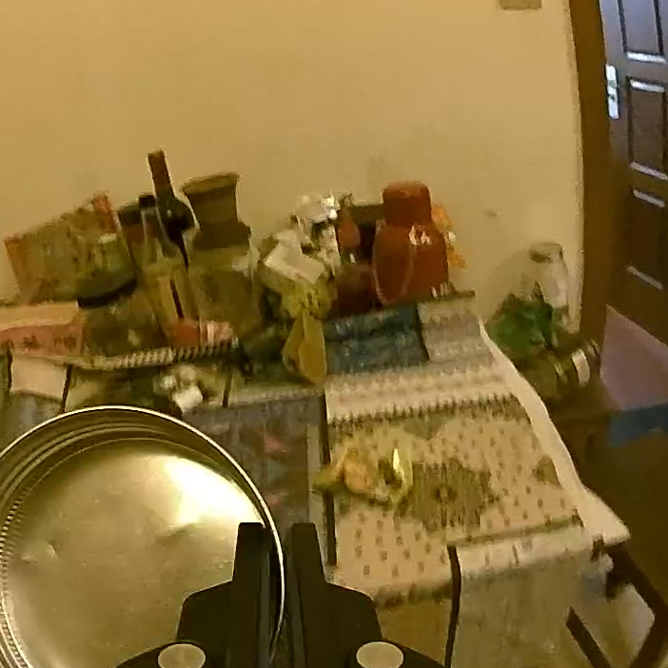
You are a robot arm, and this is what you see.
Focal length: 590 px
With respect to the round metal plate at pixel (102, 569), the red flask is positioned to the right in the frame.
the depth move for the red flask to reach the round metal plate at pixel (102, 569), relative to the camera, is closer
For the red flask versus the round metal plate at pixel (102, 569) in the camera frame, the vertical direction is up.
